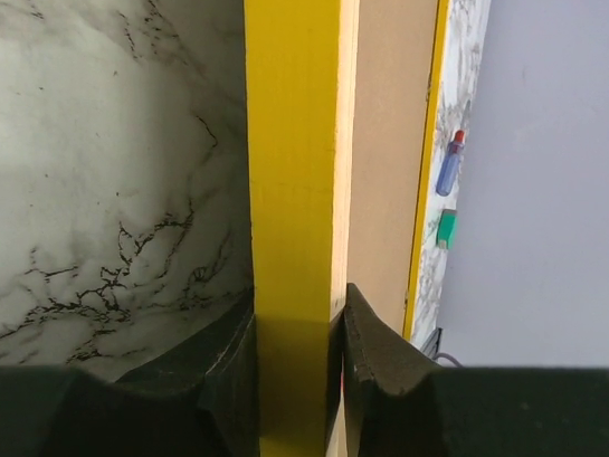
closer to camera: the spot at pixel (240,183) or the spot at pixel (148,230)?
the spot at pixel (148,230)
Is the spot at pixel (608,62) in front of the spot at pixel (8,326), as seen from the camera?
no
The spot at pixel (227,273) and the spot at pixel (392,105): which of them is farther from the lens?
the spot at pixel (392,105)
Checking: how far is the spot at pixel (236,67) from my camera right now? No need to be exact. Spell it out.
sixteen centimetres
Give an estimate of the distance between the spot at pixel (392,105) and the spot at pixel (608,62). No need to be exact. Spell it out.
sixty-two centimetres
